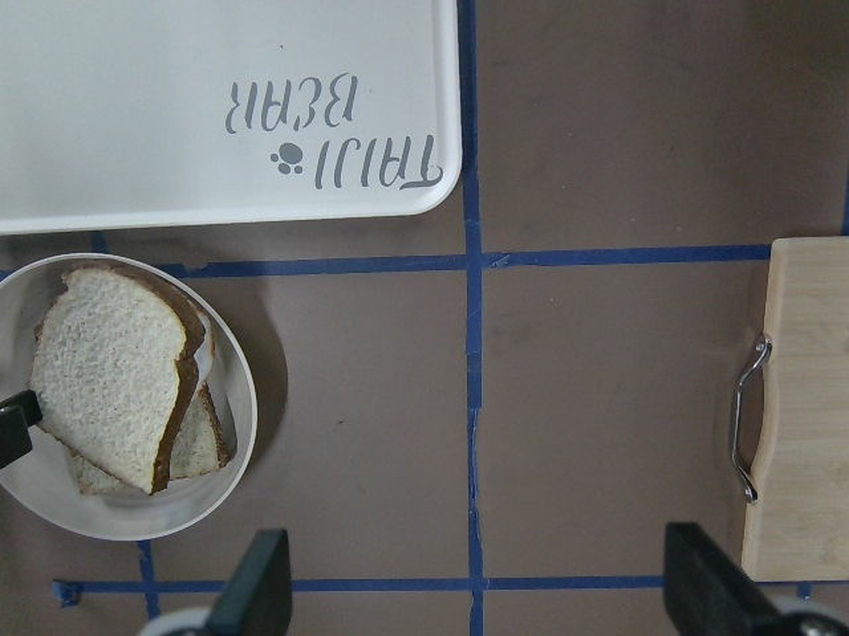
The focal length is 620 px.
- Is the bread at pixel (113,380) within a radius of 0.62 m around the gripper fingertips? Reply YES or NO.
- YES.
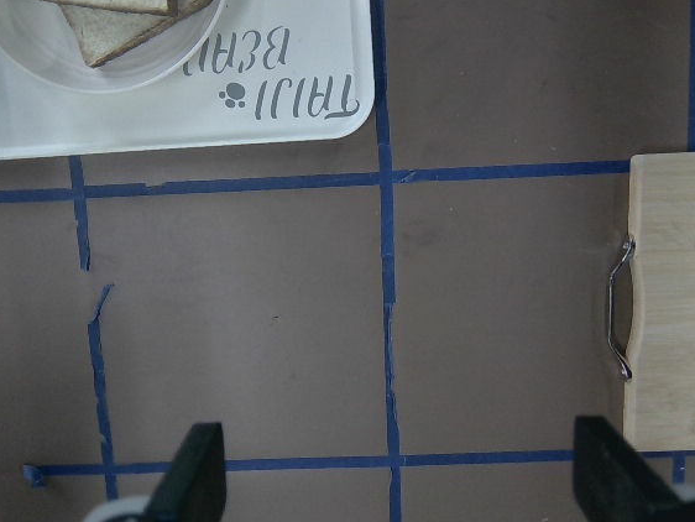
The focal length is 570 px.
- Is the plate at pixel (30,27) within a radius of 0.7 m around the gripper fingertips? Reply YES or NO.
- YES.
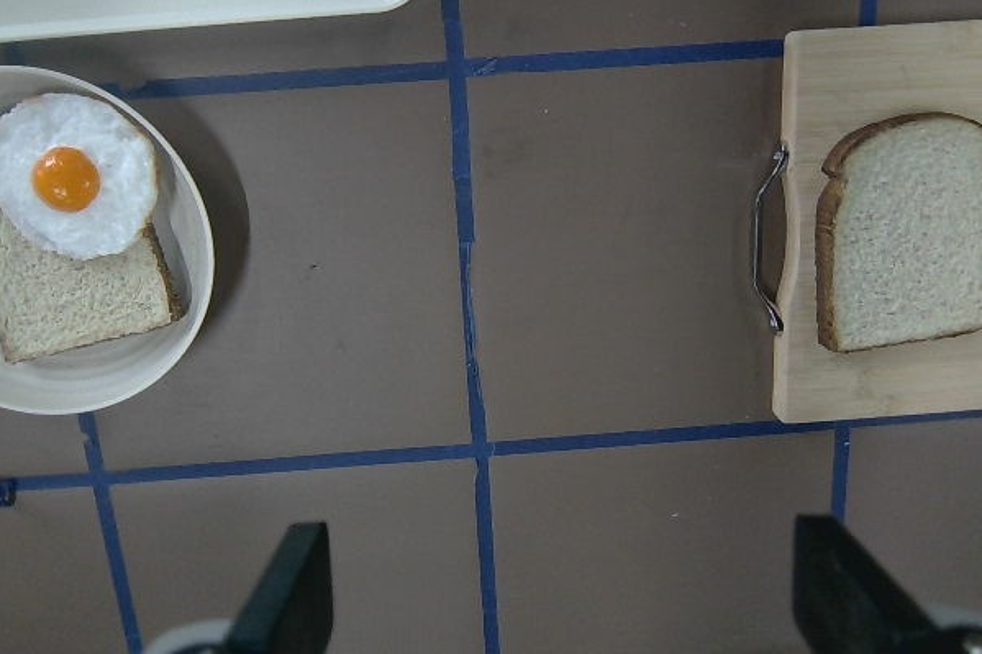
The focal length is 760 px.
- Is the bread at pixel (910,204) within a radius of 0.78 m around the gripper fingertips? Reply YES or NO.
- YES.
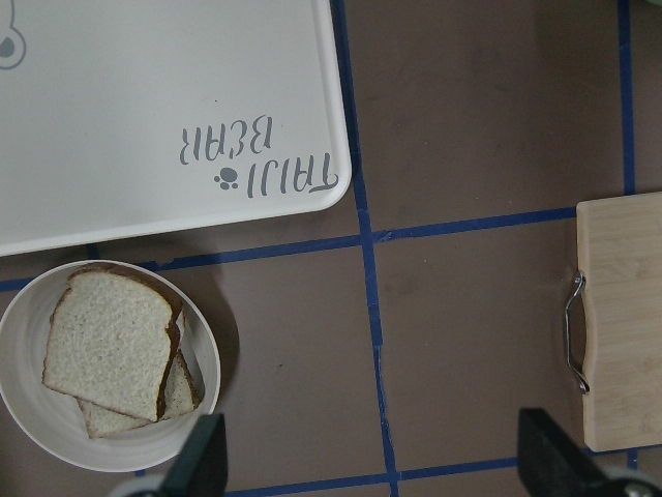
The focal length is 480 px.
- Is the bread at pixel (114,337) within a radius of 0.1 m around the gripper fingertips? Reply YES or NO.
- NO.
